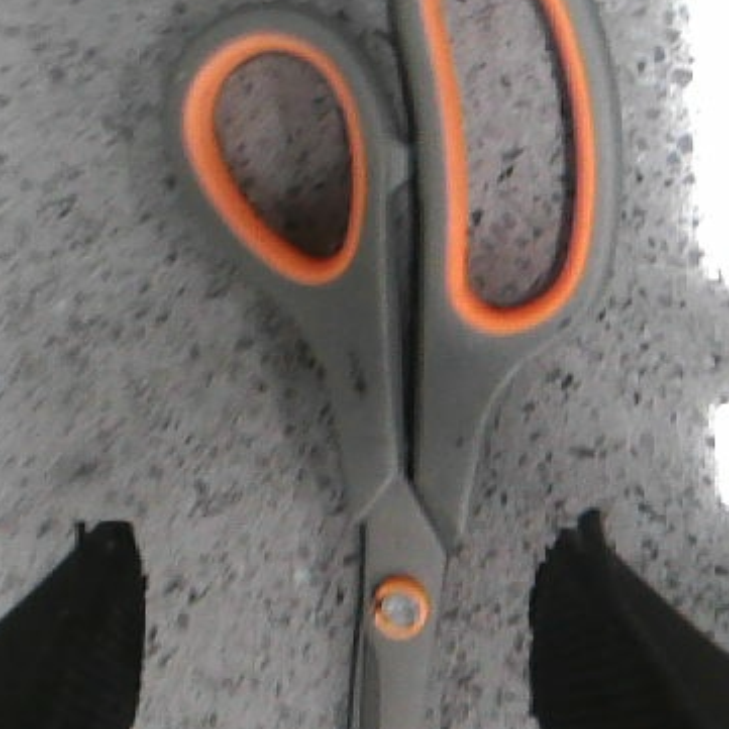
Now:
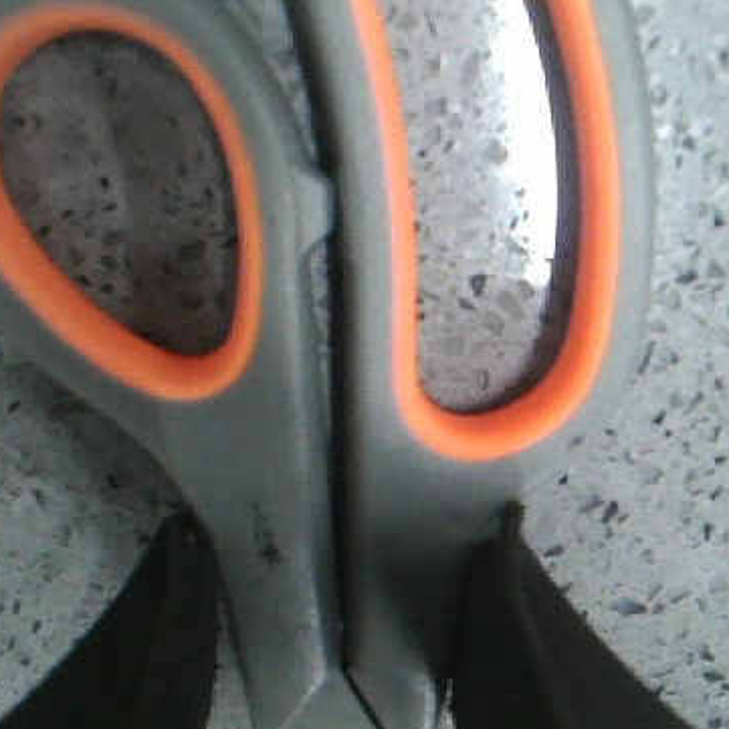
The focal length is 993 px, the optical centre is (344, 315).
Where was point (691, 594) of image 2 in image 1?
[626, 445]
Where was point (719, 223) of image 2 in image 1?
[639, 180]
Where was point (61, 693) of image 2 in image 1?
on the gripper
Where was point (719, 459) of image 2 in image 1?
[644, 346]
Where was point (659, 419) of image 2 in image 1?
[601, 315]
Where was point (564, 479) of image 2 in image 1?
[534, 357]
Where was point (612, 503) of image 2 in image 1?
[569, 375]
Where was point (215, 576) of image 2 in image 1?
on the gripper
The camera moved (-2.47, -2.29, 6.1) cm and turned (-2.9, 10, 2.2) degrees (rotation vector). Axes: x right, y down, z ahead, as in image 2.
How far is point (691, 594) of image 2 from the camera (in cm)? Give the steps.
Same point in image 1: (626, 445)
Lens distortion: small
With the camera's turn undone = (626, 445) rotated by (2.9, -10, -2.2) degrees = (448, 383)
Disparity in x = 448 - 691 = -243 px
Pixels from centre = 448 - 344 = 104 px
Depth = (focal length · move right - pixels from centre · move ahead) / disparity = (993 · (-2.47) - 104 · 6.1) / (-243) = (-2452.71 - 634.4) / (-243) = -3087.11 / (-243) = 12.7 cm
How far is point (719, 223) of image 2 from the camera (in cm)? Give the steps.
Same point in image 1: (639, 180)
Lens distortion: small
With the camera's turn undone = (639, 180) rotated by (2.9, -10, -2.2) degrees = (453, 126)
Disparity in x = 453 - 719 = -266 px
Pixels from centre = 453 - 344 = 109 px
Depth = (focal length · move right - pixels from centre · move ahead) / disparity = (993 · (-2.47) - 109 · 6.1) / (-266) = (-2452.71 - 664.9) / (-266) = -3117.61 / (-266) = 11.7 cm
